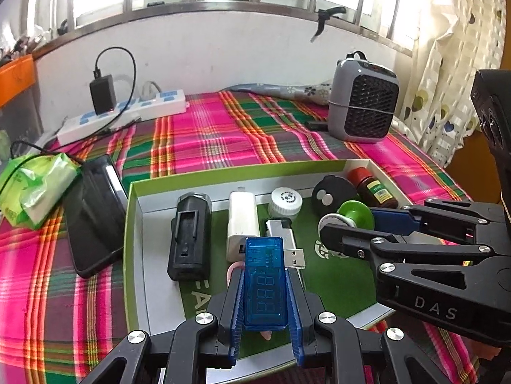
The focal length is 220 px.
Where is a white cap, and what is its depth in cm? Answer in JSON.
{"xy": [286, 200], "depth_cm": 18.3}
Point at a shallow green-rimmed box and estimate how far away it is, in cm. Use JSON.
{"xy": [158, 303], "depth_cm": 12.8}
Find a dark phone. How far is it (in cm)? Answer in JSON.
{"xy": [94, 203], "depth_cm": 17.9}
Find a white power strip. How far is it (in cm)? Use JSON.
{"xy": [171, 102], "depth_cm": 32.6}
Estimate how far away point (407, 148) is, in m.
0.36
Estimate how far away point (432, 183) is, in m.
0.29
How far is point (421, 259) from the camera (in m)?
0.09
